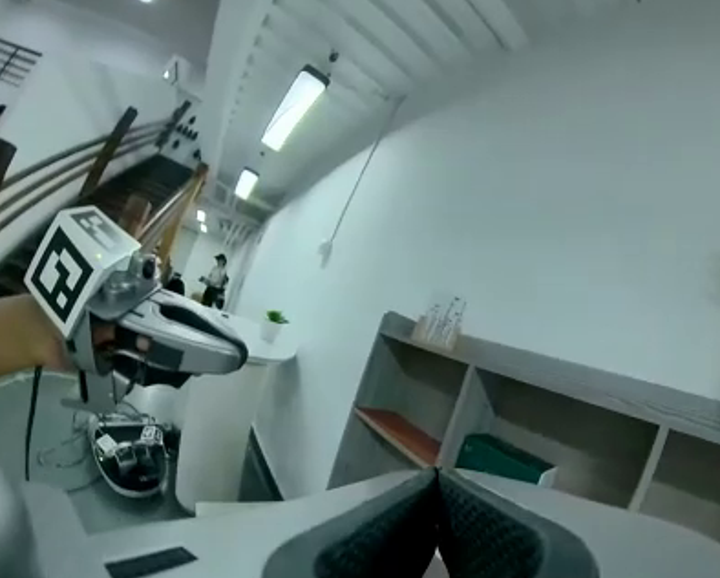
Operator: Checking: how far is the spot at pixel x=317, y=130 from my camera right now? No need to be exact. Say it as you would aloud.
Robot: two hundred sixty-four centimetres
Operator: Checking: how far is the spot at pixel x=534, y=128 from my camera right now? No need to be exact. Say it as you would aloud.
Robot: seventy centimetres
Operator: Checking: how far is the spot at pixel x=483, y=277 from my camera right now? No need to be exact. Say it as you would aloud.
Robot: sixty-five centimetres
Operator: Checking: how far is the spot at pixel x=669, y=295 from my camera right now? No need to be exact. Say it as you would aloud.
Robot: twenty-eight centimetres
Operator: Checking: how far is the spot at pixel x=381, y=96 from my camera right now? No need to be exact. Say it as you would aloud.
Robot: one hundred ninety-one centimetres
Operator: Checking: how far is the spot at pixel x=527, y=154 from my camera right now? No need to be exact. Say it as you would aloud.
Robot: sixty-nine centimetres
